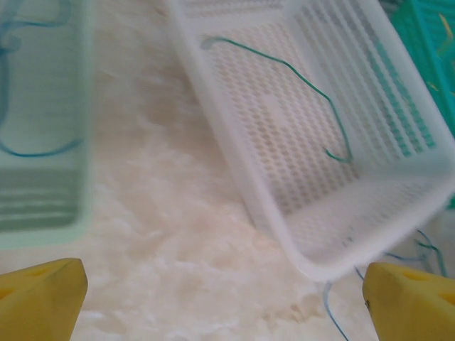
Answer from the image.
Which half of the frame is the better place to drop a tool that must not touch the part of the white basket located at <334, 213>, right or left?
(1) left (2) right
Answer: (1) left
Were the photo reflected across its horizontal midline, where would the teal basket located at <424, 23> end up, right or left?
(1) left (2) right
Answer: (2) right
